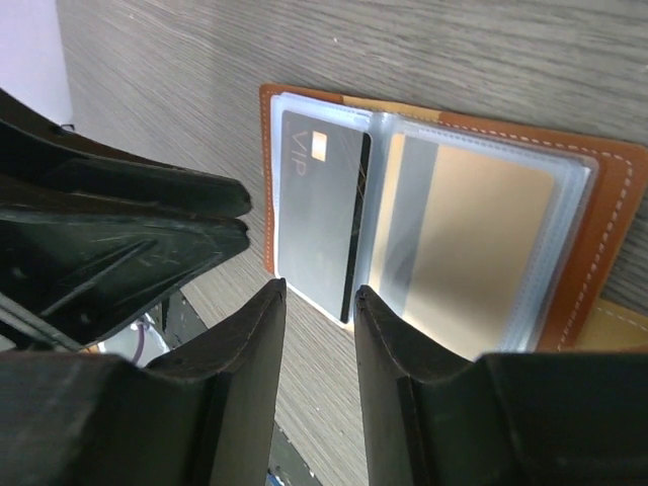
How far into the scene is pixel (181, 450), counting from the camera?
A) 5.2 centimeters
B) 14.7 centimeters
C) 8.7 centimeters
A
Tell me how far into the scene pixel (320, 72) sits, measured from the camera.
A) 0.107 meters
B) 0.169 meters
B
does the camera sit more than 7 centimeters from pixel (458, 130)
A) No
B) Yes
B
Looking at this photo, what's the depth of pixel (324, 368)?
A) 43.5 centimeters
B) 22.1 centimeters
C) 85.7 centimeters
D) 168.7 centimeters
B
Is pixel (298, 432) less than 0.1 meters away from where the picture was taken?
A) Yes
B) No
B
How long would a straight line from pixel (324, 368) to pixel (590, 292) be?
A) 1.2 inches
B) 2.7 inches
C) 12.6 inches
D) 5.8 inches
D
